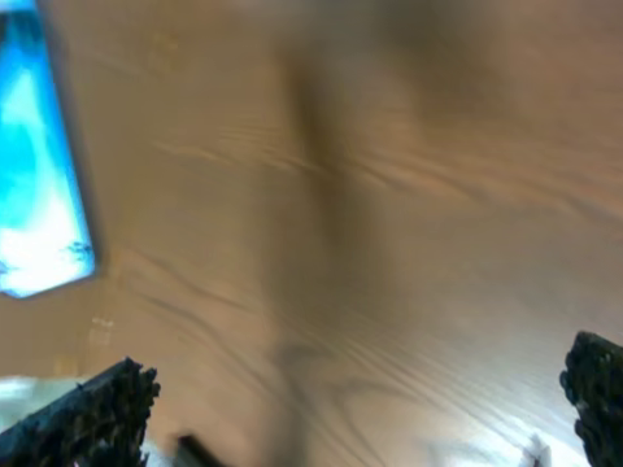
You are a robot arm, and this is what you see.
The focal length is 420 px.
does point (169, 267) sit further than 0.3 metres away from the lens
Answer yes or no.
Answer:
yes
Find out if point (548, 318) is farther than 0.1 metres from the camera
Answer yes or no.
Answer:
yes
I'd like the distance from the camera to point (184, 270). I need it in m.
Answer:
0.659
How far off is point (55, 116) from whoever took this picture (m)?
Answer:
0.183
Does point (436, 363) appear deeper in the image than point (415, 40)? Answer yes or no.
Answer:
no
